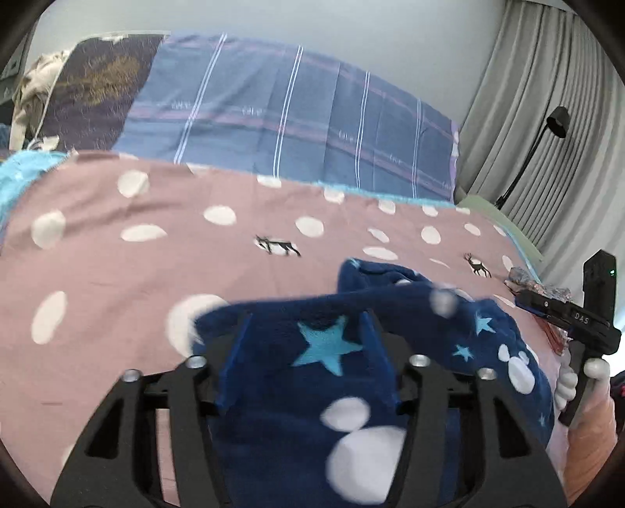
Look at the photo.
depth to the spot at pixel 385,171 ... 90.1 centimeters
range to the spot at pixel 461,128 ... 119.0 centimeters
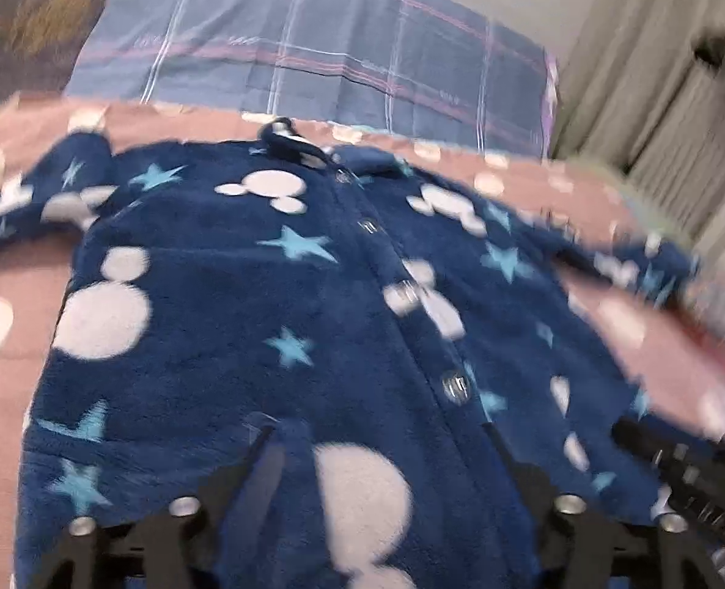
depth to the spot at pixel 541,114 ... 111.6 centimeters
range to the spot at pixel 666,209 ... 94.3 centimeters
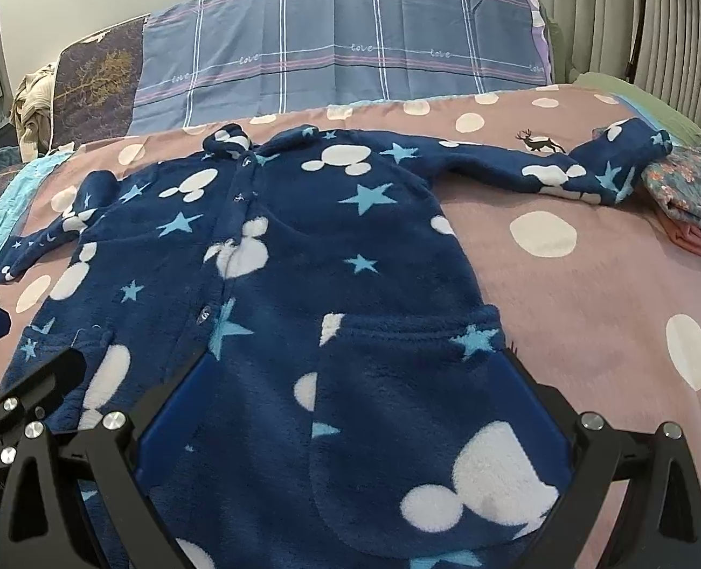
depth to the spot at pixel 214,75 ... 83.0 centimeters
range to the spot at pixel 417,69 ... 83.9 centimeters
